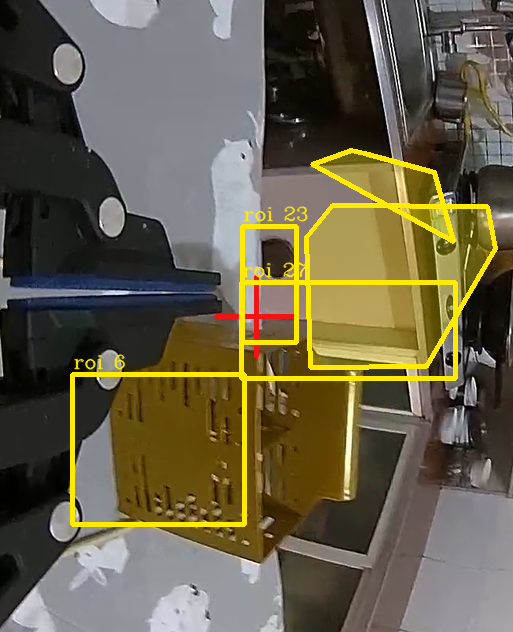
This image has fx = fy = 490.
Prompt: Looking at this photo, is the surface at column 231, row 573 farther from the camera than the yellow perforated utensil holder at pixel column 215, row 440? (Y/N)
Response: Y

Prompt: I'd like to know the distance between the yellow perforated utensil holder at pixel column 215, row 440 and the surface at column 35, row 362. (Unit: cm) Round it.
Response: 25 centimeters

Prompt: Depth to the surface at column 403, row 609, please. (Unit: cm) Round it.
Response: 152 centimeters

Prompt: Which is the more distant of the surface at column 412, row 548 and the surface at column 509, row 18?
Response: the surface at column 412, row 548

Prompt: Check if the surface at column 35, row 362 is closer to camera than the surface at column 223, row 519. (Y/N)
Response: Y

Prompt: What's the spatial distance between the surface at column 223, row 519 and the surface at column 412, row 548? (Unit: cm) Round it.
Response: 145 centimeters

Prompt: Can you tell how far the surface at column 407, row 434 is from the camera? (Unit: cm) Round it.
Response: 152 centimeters

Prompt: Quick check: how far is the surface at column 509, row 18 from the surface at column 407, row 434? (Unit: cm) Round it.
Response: 132 centimeters

